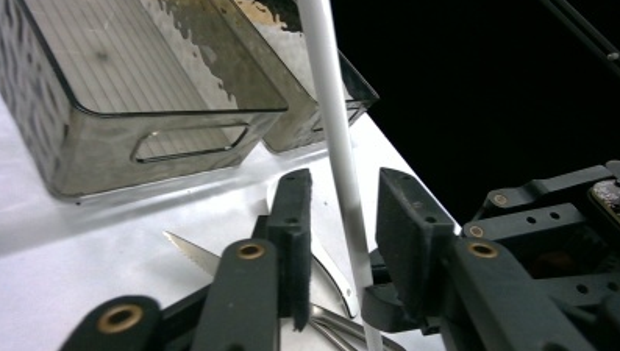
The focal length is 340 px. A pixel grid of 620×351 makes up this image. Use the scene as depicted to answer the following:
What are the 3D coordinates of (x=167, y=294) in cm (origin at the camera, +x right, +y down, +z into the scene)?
(-8.6, 7.2, 20.7)

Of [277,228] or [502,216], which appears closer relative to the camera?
[277,228]

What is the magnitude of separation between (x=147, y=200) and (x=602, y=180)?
0.25m

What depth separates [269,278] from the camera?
2.49 inches

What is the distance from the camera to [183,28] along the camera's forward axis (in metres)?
0.34

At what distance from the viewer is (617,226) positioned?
0.12 m

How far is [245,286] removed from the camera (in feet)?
0.20

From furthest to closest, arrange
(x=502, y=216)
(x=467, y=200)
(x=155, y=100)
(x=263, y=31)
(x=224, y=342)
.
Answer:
(x=467, y=200) → (x=263, y=31) → (x=155, y=100) → (x=502, y=216) → (x=224, y=342)

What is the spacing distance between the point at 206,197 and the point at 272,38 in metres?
0.32

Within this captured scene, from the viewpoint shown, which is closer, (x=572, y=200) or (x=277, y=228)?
(x=277, y=228)

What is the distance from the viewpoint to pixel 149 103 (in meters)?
0.29

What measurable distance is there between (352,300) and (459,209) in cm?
96.6

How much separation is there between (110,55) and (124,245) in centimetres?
18.0

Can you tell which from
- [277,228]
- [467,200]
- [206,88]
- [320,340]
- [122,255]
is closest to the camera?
[277,228]

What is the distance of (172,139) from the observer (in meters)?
0.23

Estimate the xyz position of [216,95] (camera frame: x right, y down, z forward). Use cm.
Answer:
(-8.8, -7.5, 32.0)

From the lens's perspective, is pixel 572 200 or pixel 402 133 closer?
pixel 572 200

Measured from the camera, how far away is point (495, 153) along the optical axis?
1032 millimetres

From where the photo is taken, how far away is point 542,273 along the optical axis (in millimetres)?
131

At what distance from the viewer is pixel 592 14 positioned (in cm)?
85.4

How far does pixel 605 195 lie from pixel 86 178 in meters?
0.25

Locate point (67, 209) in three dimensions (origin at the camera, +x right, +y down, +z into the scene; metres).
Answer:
(-0.143, 0.020, 0.201)

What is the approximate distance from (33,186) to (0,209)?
2.1 cm
